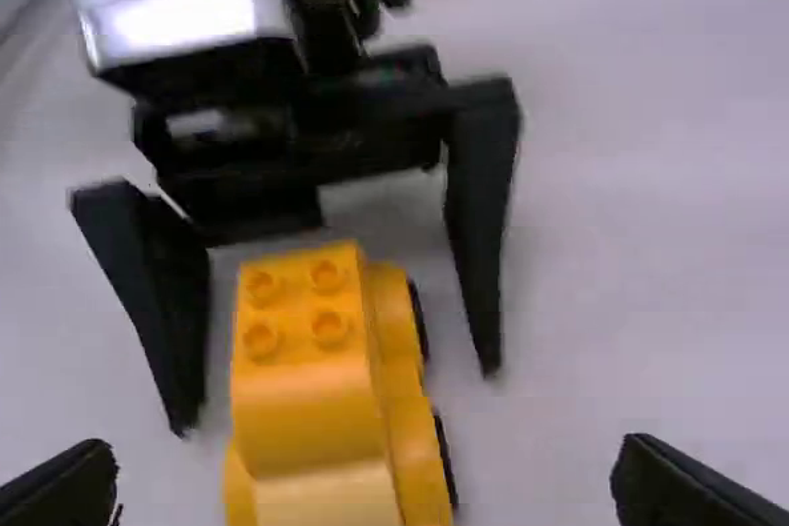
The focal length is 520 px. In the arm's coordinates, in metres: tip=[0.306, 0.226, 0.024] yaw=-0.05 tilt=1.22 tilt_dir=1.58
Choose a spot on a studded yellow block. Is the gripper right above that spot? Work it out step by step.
Studded yellow block: pixel (338, 489)
Spot straight below the gripper: (392, 522)
Error right in the picture ~ -0.011 m
Error up in the picture ~ 0.006 m
Picture right, in the arm's axes = (cos(yaw), sin(yaw)) = (cos(-0.05), sin(-0.05)) = (0.999, -0.050)
Picture up, in the arm's axes = (-sin(yaw), cos(yaw)) = (0.050, 0.999)
Move = error right * picture right + error up * picture up = -0.011 * (0.999, -0.050) + 0.006 * (0.050, 0.999) = (-0.011, 0.007) m
Goal = tip + move = (0.306, 0.226) + (-0.011, 0.007) = (0.295, 0.233) m
Distance to move = sqrt((-0.011)**2 + 0.007**2) = 0.013 m
Lined up (within 0.02 m)? 0.013 < 0.02, so yes
